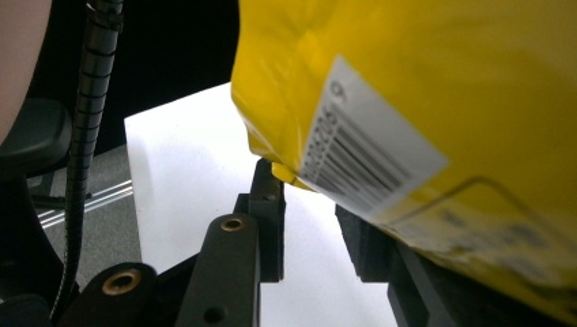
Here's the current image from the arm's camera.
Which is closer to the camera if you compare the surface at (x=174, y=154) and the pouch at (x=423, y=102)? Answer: The pouch at (x=423, y=102)
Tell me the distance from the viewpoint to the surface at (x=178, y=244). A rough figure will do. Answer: 245 mm
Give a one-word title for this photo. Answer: Gripper
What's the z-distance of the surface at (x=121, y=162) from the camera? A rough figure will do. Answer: 1265 mm
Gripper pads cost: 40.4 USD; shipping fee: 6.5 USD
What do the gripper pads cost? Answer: 40.4 USD
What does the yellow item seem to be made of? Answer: Shiny, flexible plastic
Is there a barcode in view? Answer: Yes, there is a barcode on a white patch.
